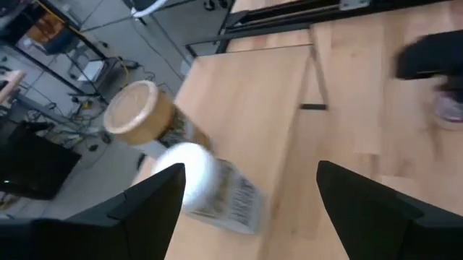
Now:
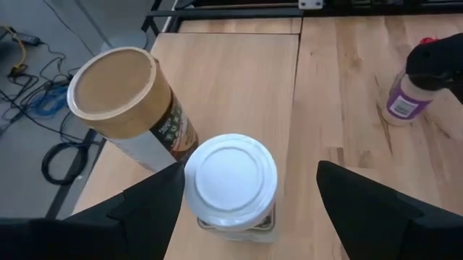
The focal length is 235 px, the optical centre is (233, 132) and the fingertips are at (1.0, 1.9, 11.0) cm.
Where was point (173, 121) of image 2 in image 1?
[176, 132]
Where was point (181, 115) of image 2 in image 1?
[183, 127]
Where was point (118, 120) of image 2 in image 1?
[129, 133]
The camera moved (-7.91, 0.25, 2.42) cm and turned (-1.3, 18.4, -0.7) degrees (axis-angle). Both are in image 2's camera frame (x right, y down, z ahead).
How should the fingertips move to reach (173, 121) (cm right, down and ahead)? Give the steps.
Match in image 1: (176, 132)
Lens distortion: small
With the camera's turn undone = (176, 132) rotated by (1.3, -18.4, 0.7) degrees = (86, 125)
Disparity in x = 86 - 173 = -87 px
Pixels from centre = 86 - 233 = -147 px
Depth = (focal length × move right - pixels from centre × move ahead) / disparity = (235 × (-7.91) - (-147) × 2.42) / (-87) = (-1858.85 - (-355.74)) / (-87) = -1503.11 / (-87) = 17.3 cm
Right of the camera = (x - centre x) × depth / focal length = (173 - 233) × 17.3 / 235 = -4.4 cm
Down from the camera = (y - centre y) × depth / focal length = (121 - 132) × 17.3 / 235 = -0.8 cm
Offset = (right, down, depth) - fingertips = (-4.4, -0.8, 17.3) - (1.0, 1.9, 11.0) = (-5.4, -2.7, 6.3) cm
Between the fingers? no
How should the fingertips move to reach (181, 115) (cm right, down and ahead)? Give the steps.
Match in image 1: (183, 127)
Lens distortion: small
With the camera's turn undone = (183, 127) rotated by (1.3, -18.4, 0.7) degrees = (95, 119)
Disparity in x = 95 - 181 = -86 px
Pixels from centre = 95 - 233 = -138 px
Depth = (focal length × move right - pixels from centre × move ahead) / disparity = (235 × (-7.91) - (-138) × 2.42) / (-86) = (-1858.85 - (-333.96)) / (-86) = -1524.89 / (-86) = 17.7 cm
Right of the camera = (x - centre x) × depth / focal length = (181 - 233) × 17.7 / 235 = -3.9 cm
Down from the camera = (y - centre y) × depth / focal length = (115 - 132) × 17.7 / 235 = -1.3 cm
Offset = (right, down, depth) - fingertips = (-3.9, -1.3, 17.7) - (1.0, 1.9, 11.0) = (-4.9, -3.2, 6.7) cm
Between the fingers? no
